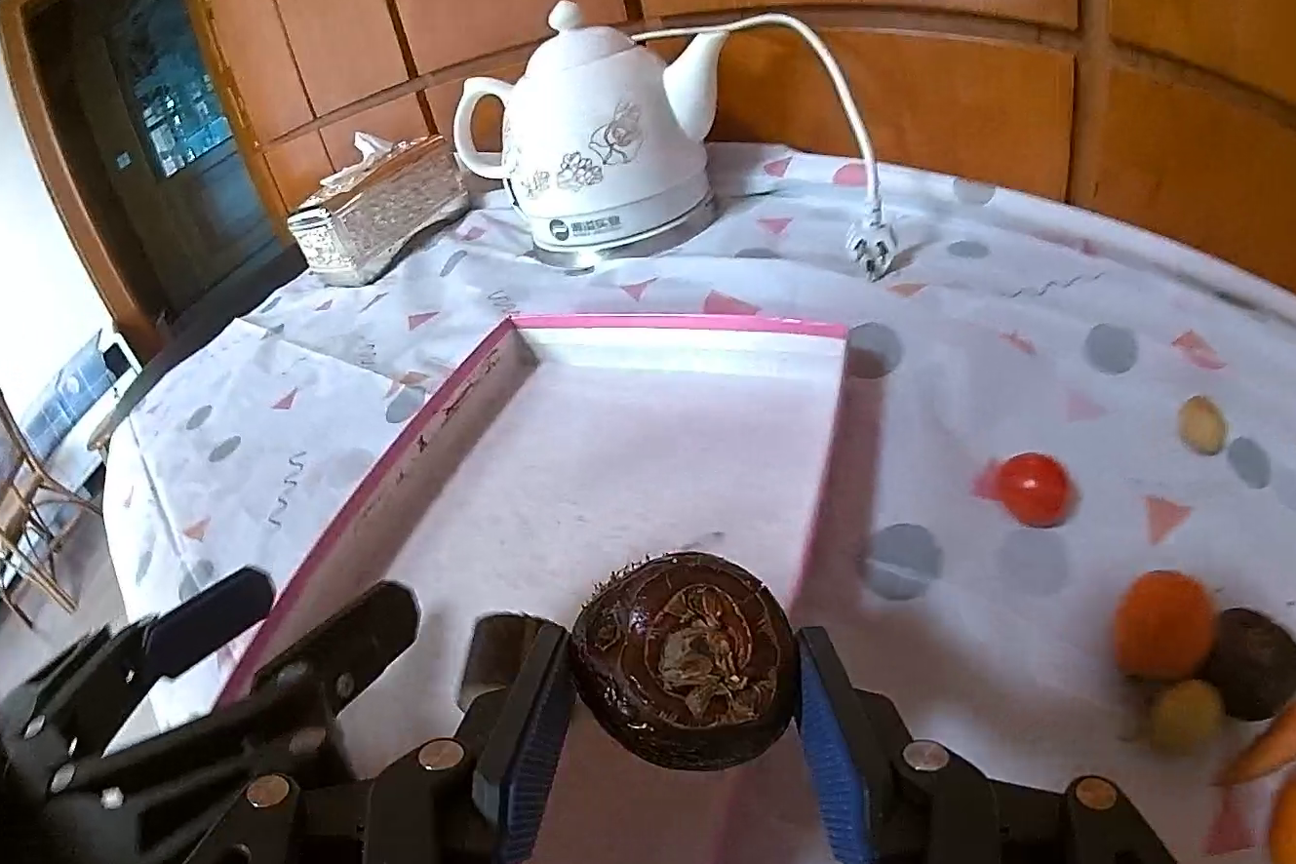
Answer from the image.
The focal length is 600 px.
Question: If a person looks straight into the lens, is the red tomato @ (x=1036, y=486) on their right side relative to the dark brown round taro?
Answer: no

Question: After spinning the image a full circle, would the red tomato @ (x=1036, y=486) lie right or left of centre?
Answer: right

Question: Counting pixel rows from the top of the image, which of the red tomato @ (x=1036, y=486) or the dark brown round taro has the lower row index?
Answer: the red tomato

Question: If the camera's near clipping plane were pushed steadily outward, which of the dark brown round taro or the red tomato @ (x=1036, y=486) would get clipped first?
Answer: the dark brown round taro

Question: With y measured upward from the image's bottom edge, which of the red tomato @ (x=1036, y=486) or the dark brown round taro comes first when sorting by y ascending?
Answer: the dark brown round taro

